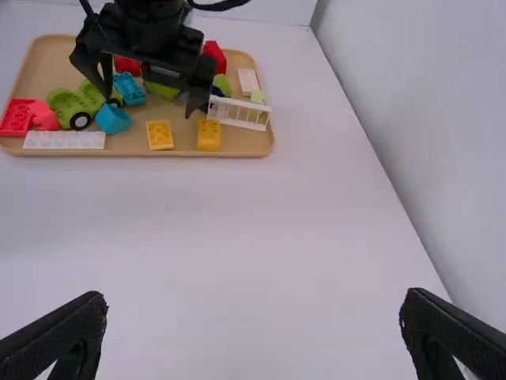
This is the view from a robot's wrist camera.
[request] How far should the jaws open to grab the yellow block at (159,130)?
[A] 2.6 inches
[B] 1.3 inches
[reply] [B]
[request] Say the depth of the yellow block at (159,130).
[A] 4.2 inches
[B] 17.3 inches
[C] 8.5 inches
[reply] [B]
